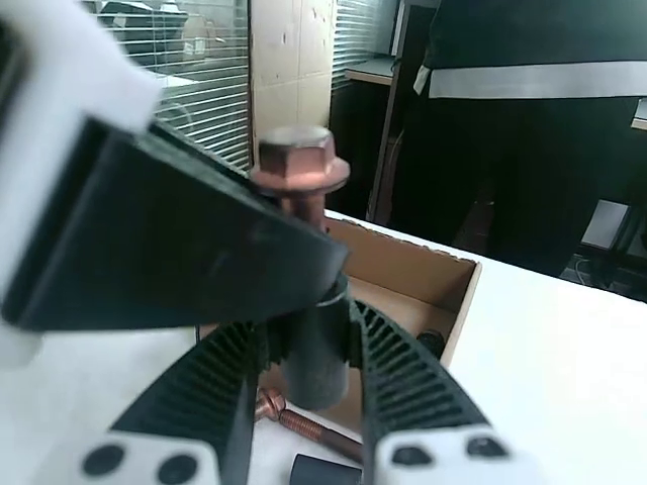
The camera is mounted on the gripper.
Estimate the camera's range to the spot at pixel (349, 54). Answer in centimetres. 166.5
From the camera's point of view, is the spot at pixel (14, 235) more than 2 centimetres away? yes
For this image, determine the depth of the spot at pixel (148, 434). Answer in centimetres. 8.1
